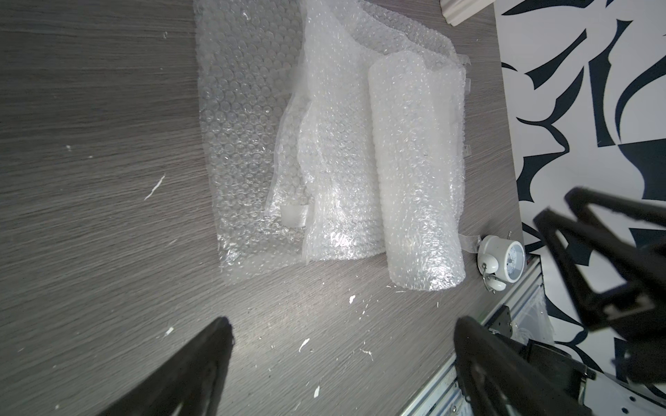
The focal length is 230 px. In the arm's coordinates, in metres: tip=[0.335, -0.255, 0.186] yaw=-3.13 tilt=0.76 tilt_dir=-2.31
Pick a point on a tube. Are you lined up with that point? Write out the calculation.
Tube: pixel (414, 173)
Spot straight below the gripper: (251, 264)
Offset right in the picture ≈ 0.164 m
Offset up in the picture ≈ 0.089 m
Picture right, in the arm's axes = (cos(yaw), sin(yaw)) = (cos(-3.13), sin(-3.13)) = (-1.000, -0.012)
Picture up, in the arm's axes = (-sin(yaw), cos(yaw)) = (0.012, -1.000)
Move = offset right × picture right + offset up × picture up = 0.164 × (-1.000, -0.012) + 0.089 × (0.012, -1.000) = (-0.163, -0.091) m
Goal = tip + move = (0.335, -0.255) + (-0.163, -0.091) = (0.172, -0.346) m
Length of the move = √((-0.163)² + (-0.091)²) = 0.187 m
Lined up (within 0.02 m)? 0.187 ≥ 0.02, so no
